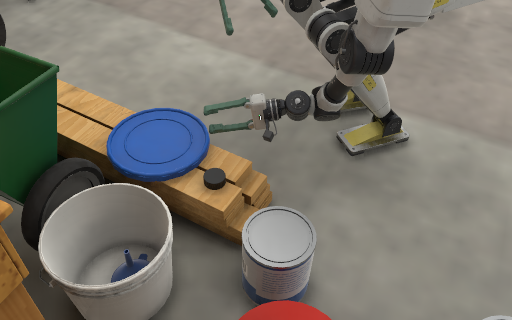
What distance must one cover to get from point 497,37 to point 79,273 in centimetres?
192.3

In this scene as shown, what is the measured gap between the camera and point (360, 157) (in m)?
1.489

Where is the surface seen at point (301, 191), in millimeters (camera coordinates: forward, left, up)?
(1381, -135, -93)

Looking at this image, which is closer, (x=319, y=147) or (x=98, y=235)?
(x=98, y=235)

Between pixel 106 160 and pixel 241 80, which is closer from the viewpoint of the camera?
pixel 106 160

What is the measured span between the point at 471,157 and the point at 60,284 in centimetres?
125.1

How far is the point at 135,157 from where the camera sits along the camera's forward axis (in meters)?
1.226

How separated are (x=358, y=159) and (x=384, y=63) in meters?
0.503

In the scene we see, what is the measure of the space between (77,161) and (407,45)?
4.778ft

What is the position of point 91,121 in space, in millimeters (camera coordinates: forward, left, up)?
(1352, 477, 112)

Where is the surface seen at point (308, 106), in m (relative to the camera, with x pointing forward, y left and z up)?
(1.284, -0.145, 0.147)

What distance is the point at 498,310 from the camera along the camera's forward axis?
1124mm

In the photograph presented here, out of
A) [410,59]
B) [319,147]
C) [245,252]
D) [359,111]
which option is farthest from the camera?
[410,59]

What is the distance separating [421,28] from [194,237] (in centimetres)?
146.4

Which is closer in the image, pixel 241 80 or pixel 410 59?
pixel 241 80

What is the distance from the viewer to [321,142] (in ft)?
5.036

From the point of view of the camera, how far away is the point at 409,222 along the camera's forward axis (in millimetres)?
1308

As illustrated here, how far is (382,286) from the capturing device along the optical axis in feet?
3.816

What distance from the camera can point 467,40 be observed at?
6.626ft

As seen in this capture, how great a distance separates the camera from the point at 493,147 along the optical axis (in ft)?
5.041

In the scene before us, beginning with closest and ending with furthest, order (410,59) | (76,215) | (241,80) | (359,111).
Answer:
(76,215), (359,111), (241,80), (410,59)

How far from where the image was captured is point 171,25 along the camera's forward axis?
6.740 ft

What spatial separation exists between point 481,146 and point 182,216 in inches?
39.33
